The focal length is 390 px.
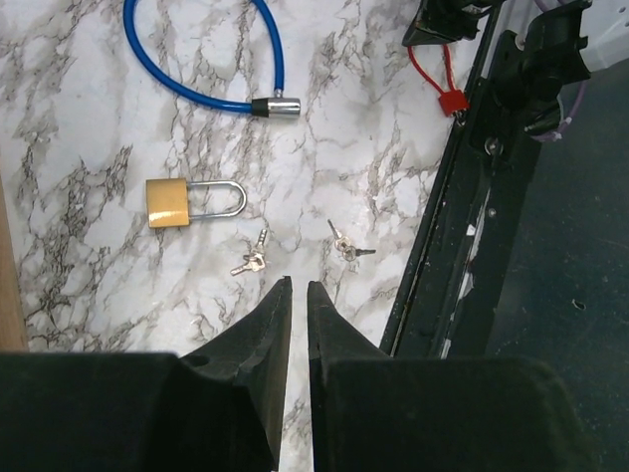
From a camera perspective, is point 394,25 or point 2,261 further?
point 394,25

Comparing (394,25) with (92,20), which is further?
(394,25)

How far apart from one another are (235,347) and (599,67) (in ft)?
1.772

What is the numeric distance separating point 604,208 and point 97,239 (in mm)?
726

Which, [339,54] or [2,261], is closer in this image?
[2,261]

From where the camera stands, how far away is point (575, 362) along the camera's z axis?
56.6cm

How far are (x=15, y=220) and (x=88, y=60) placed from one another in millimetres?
205

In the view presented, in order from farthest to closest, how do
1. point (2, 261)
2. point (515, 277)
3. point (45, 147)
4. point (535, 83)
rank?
point (515, 277) > point (535, 83) > point (45, 147) > point (2, 261)

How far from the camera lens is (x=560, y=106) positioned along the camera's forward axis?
0.602 m

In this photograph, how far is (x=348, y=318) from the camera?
1.639ft

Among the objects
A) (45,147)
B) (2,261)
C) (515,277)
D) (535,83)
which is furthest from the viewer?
(515,277)

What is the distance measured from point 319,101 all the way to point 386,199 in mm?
159

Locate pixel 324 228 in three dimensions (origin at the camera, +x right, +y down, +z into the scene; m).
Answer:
(0.014, -0.010, 0.505)

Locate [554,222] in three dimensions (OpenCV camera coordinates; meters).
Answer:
(0.363, -0.020, 0.583)

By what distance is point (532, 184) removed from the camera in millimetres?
581

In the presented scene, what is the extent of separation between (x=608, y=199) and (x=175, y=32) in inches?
26.83

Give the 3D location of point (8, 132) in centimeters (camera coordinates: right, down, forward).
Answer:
(-34.4, -11.6, 43.6)

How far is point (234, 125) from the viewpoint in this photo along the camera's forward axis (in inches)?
19.44

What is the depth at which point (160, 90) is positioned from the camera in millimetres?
478

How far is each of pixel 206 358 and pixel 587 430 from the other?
688mm

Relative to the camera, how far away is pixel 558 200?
588 millimetres

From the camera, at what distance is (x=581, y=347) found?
57.1 cm

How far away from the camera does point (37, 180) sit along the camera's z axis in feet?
1.436
